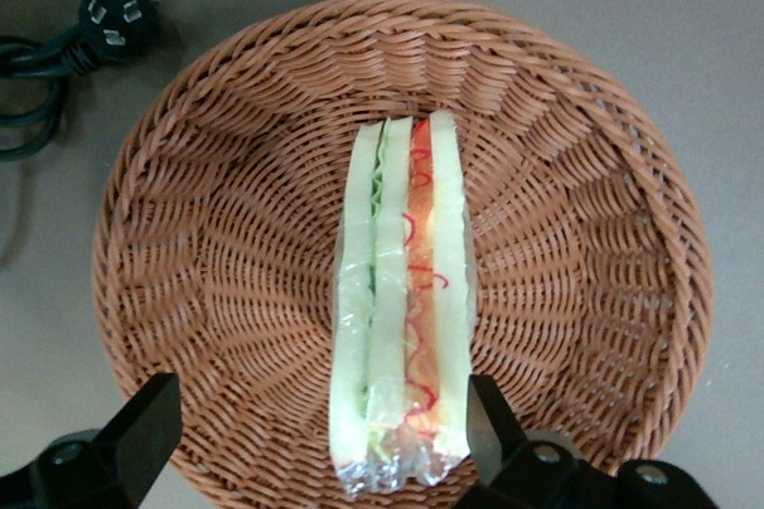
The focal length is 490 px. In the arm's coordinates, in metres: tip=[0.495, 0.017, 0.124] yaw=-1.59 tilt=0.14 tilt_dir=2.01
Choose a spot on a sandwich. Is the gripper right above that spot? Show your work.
Sandwich: at (401, 295)
Where the gripper would land: (336, 358)
Gap right in the picture ≈ 0.024 m
Gap up in the picture ≈ 0.020 m
Picture right, in the arm's axes = (cos(yaw), sin(yaw)) = (cos(-1.59), sin(-1.59)) = (-0.019, -1.000)
Picture up, in the arm's axes = (-sin(yaw), cos(yaw)) = (1.000, -0.019)
Move = gap right × picture right + gap up × picture up = 0.024 × (-0.019, -1.000) + 0.020 × (1.000, -0.019) = (0.020, -0.024) m
Target = tip + move = (0.495, 0.017) + (0.020, -0.024) = (0.515, -0.007) m
Distance to move = √(0.020² + (-0.024)²) = 0.031 m
Lined up (within 0.02 m)? 0.031 ≥ 0.02, so no
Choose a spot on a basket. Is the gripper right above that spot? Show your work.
Basket: at (209, 207)
Where the gripper would land: (336, 358)
Gap right in the picture ≈ -0.087 m
Gap up in the picture ≈ 0.037 m
Picture right, in the arm's axes = (cos(yaw), sin(yaw)) = (cos(-1.59), sin(-1.59)) = (-0.019, -1.000)
Picture up, in the arm's axes = (-sin(yaw), cos(yaw)) = (1.000, -0.019)
Move = gap right × picture right + gap up × picture up = -0.087 × (-0.019, -1.000) + 0.037 × (1.000, -0.019) = (0.039, 0.086) m
Target = tip + move = (0.495, 0.017) + (0.039, 0.086) = (0.534, 0.103) m
Distance to move = √(0.039² + 0.086²) = 0.094 m
Lined up (within 0.02 m)? 0.094 ≥ 0.02, so no
